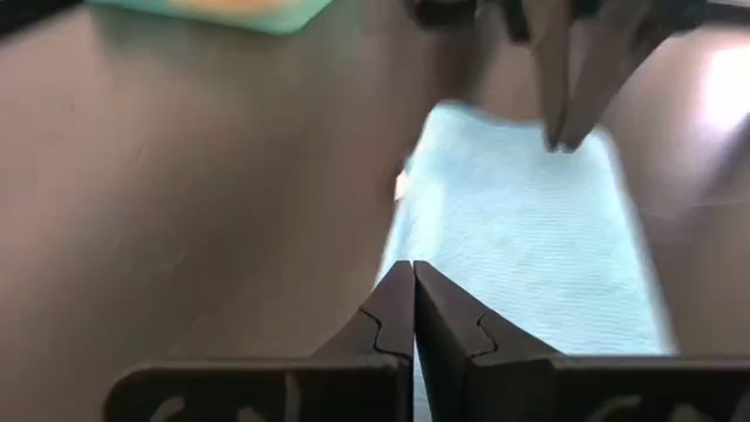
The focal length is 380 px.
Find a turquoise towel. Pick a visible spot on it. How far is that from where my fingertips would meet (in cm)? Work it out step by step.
Where the fingertips would meet: at (413, 280), depth ≈ 11.0 cm
Turquoise towel: at (513, 215), depth ≈ 18.4 cm
Ahead = object depth − fingertip depth = 18.4 − 11.0 = 7.4 cm
Right of the fingertips ≈ 5.6 cm
Down from the fingertips ≈ -1.9 cm
Total distance = √(ahead² + right² + down²) = √(7.4² + 5.6² + (-1.9)²) = 9.5 cm
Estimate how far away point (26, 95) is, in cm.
25.8
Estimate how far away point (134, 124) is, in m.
0.240
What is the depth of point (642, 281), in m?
0.163
